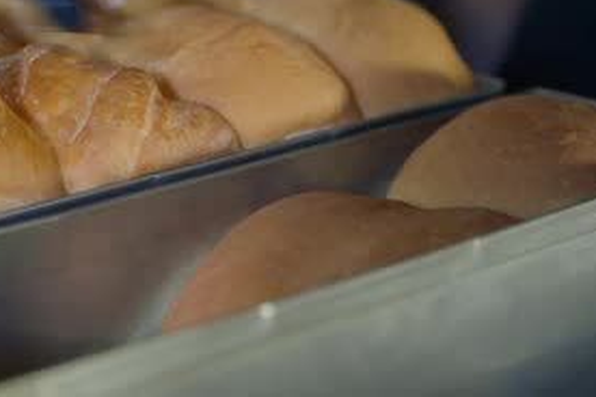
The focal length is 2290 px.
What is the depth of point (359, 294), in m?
0.556
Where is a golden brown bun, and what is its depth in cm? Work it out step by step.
Pixel: (316, 249)
Edges: (165, 318), (510, 218)
Apparent size = √((510 − 165)² + (318 − 218)²) = 359 px
Real size ≈ 9.5 cm
Distance = focal length × real size ÷ apparent size = 2290 × 9.5 ÷ 359 = 60.6 cm
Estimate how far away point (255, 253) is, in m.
0.611
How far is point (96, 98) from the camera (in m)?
0.669
